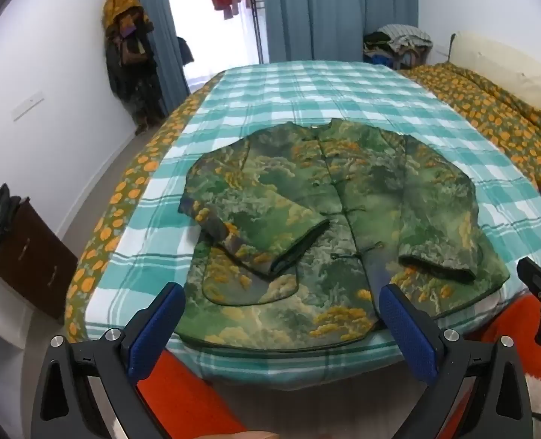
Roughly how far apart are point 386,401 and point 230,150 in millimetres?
927

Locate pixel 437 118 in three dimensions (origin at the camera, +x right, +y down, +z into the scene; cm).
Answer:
(71.7, -44.6, 75.0)

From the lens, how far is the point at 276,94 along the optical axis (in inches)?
37.62

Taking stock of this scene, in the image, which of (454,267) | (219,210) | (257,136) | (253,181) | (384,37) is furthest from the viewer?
(384,37)

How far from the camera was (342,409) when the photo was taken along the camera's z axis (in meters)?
0.53

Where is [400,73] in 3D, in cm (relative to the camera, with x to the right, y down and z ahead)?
(94.3, -107.9, 126.5)

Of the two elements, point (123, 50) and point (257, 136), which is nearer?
point (257, 136)

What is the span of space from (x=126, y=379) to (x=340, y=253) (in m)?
0.33

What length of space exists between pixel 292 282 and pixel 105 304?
32.5cm

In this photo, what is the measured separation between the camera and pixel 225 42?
2394 millimetres

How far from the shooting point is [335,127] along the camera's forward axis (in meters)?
0.62

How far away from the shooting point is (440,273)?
28.2 cm

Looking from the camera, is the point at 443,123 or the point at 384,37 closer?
the point at 443,123

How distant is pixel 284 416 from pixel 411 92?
156.4 centimetres

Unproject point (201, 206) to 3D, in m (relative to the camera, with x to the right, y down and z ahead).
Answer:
(-0.118, -0.022, 0.384)

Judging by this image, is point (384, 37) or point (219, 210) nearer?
point (219, 210)

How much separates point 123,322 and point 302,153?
1.732 ft

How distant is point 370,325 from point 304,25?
2.59 metres

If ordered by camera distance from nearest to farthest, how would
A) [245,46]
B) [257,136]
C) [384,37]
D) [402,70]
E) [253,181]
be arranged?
[253,181] < [257,136] < [402,70] < [384,37] < [245,46]

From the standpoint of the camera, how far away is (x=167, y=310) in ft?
0.29

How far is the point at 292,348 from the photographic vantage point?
0.25 meters

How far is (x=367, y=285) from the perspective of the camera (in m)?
0.29

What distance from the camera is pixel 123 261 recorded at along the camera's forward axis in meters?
0.41
